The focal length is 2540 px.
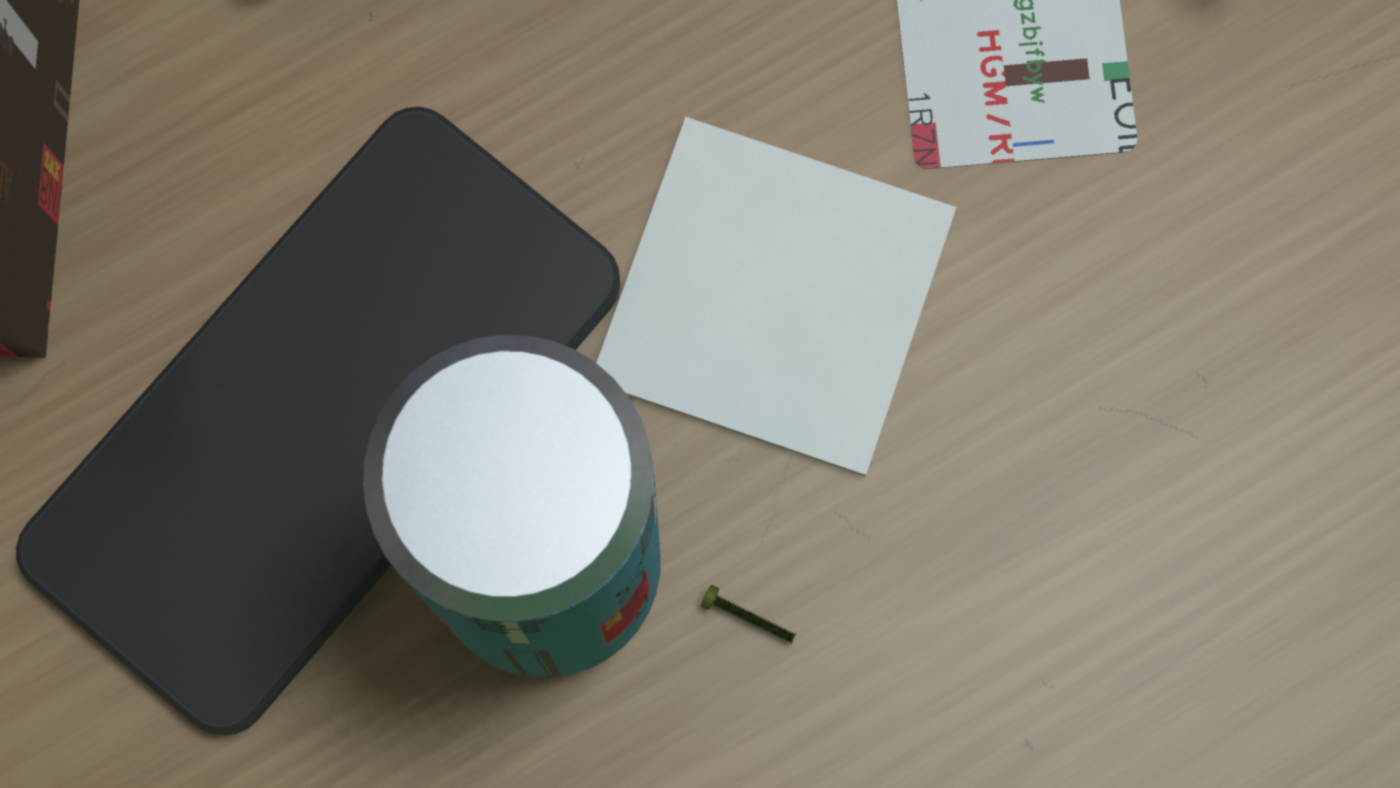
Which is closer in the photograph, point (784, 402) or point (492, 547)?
point (492, 547)

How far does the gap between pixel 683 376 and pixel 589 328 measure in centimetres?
2.5

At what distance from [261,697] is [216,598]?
2.5 centimetres

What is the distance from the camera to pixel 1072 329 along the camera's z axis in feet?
1.976

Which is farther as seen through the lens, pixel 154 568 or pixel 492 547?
pixel 154 568

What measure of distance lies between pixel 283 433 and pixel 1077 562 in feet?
0.614

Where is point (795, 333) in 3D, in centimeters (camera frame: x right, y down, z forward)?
(2.3, -1.4, 59.9)

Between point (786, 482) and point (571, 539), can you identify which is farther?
point (786, 482)

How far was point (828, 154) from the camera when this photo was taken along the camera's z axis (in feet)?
2.002

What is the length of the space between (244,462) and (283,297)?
0.131ft

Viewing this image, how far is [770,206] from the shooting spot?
0.604 meters

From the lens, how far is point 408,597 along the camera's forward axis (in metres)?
0.589

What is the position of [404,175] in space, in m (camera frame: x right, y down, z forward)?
(-0.070, -0.052, 0.600)

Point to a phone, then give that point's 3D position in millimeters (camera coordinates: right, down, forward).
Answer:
(285, 413), at (-96, 5, 589)

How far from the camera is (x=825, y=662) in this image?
0.587 m

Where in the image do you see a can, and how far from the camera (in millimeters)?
(519, 502), 458 millimeters

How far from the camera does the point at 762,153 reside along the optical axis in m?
0.607

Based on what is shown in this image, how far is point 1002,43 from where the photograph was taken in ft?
2.017

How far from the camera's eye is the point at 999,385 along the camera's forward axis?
60.0cm
